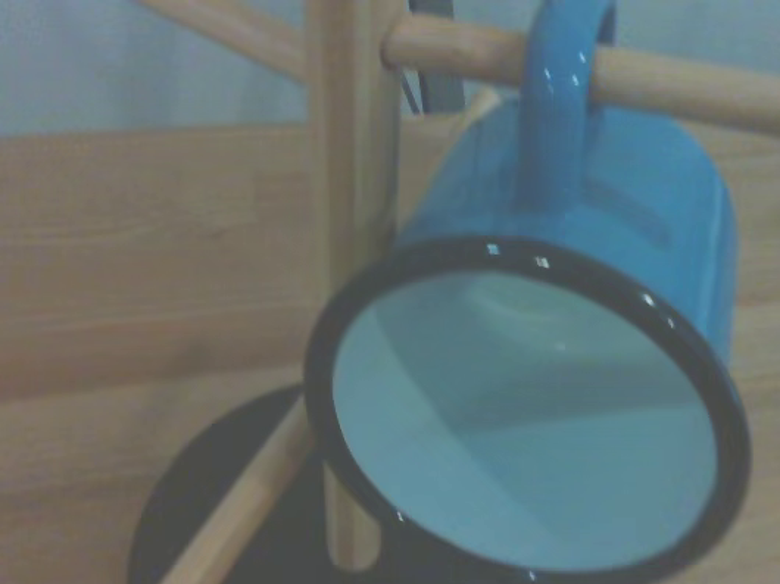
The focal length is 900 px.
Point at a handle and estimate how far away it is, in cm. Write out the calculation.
Location: (567, 30)
Endpoints: (522, 94), (586, 108)
Size in the image = √((586 − 522)² + (108 − 94)²) = 66 px
Physical size ≈ 1.1 cm
Distance from the camera = focal length × physical size ÷ size in the image = 900 × 1.1 ÷ 66 = 15.0 cm
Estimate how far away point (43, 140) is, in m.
0.47
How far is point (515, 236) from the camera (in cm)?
16.1
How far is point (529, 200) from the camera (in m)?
0.17
